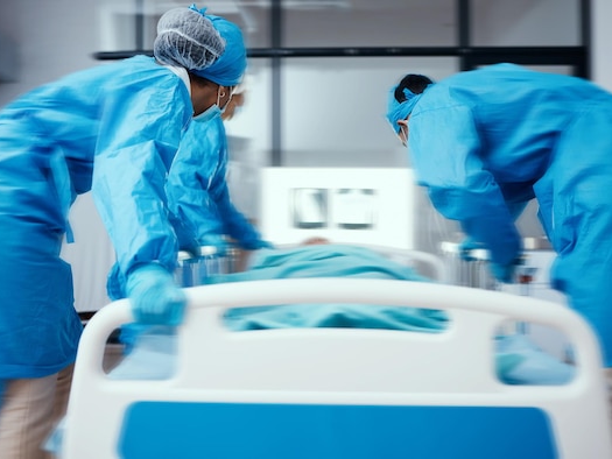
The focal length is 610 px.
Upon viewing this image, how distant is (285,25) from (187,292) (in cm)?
380

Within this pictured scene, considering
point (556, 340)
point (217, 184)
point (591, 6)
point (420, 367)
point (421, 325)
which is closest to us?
point (420, 367)

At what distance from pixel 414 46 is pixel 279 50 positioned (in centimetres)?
92

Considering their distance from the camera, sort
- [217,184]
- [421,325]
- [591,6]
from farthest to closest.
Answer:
[591,6] > [217,184] > [421,325]

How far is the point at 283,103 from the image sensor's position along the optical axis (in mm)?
4244

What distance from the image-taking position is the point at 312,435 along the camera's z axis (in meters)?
0.75

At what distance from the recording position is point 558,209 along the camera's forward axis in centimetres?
125

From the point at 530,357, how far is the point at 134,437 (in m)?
0.63

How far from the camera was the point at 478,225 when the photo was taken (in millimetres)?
1236

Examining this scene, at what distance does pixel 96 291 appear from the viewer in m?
3.93

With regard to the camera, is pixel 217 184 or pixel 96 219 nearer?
pixel 217 184

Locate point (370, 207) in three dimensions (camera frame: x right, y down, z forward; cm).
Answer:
(33, -11, 311)

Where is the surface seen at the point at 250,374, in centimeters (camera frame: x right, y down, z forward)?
(-7, 19, 79)

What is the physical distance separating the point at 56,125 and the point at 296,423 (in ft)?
2.59

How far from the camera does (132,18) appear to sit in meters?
4.29

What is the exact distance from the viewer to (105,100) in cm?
115

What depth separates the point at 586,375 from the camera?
79cm

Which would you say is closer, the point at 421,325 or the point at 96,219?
the point at 421,325

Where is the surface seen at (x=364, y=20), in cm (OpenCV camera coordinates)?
(41, -147, 429)

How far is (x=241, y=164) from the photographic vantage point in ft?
13.8

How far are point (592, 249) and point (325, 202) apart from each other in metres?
1.98

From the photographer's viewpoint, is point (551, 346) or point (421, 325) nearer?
point (421, 325)

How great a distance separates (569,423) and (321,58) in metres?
3.71
